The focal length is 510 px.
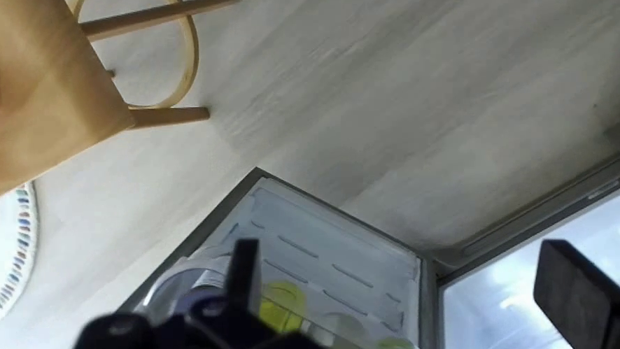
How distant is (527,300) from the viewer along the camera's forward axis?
118.6 centimetres

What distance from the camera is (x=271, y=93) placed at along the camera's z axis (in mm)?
1350

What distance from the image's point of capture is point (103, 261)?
163.9 centimetres

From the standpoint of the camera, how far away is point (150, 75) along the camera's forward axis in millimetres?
1398

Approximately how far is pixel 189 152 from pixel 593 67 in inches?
40.45

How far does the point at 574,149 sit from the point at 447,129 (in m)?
0.295

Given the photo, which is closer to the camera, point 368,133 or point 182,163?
point 368,133

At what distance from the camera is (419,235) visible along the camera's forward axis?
4.545 ft

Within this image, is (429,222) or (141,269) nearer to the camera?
(429,222)

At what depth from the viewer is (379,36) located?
1248 mm

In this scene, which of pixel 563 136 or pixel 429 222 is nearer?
pixel 563 136

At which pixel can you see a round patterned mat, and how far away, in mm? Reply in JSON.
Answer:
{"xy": [16, 283], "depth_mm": 1703}

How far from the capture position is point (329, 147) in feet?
4.465

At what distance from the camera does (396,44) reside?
124.5 cm

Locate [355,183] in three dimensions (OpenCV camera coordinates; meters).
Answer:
(0.120, 0.025, 1.377)

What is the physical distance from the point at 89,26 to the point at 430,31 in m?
0.743

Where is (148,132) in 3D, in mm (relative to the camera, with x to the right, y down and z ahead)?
(-461, -119, 1464)

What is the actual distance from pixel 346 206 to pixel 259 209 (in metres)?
0.367
